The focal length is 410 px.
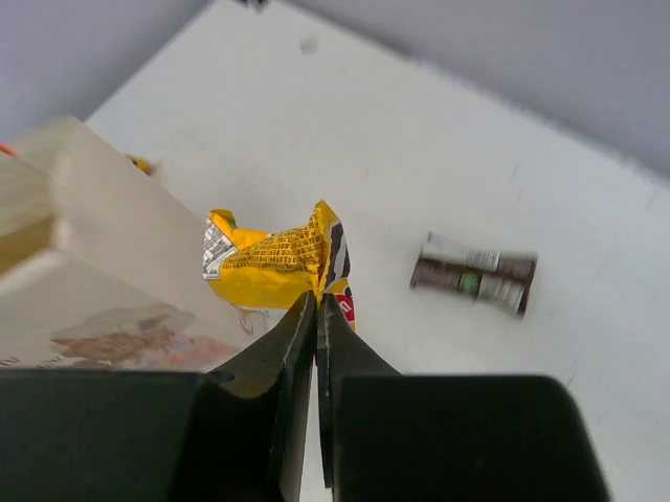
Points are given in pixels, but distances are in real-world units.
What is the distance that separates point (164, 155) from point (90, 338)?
1.357 feet

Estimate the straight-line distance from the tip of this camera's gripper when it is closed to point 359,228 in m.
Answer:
0.37

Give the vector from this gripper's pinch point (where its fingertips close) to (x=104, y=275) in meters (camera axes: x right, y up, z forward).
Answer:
(-0.145, 0.005, 0.117)

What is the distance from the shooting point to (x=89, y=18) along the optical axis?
2.255 feet

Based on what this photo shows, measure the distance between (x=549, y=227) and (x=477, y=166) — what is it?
11.4cm

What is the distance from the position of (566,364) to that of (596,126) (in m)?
0.25

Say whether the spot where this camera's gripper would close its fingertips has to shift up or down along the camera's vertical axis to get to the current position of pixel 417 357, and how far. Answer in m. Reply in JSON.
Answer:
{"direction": "down", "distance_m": 0.089}

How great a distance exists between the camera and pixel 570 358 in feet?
1.30

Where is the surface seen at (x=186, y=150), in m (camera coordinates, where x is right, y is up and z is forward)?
(-0.236, 0.171, 0.651)

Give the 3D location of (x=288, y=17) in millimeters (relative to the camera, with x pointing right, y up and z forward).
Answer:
(-84, 431, 730)

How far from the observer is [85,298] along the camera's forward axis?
279 millimetres

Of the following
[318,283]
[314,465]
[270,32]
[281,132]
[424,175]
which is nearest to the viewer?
[314,465]

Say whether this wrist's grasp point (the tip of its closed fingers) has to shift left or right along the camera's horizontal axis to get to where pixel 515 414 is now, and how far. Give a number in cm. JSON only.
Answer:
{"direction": "right", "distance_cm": 2.0}

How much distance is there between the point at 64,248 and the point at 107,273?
3.3 centimetres

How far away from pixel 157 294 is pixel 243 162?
0.34m

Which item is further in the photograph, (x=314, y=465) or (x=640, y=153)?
(x=640, y=153)

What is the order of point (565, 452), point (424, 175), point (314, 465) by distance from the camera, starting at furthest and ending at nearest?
point (424, 175)
point (314, 465)
point (565, 452)

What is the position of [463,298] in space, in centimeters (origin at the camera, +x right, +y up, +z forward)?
(13.9, -4.5, 44.4)

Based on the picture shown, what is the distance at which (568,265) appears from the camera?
43.1 centimetres

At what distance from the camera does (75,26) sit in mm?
683

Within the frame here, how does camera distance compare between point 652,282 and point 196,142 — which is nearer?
point 652,282

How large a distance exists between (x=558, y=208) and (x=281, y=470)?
48.0 centimetres

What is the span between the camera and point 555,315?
0.41m

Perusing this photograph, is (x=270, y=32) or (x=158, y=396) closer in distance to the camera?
(x=158, y=396)

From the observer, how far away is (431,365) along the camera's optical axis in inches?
16.73

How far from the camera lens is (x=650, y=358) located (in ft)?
1.24

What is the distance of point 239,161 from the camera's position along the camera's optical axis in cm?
61.2
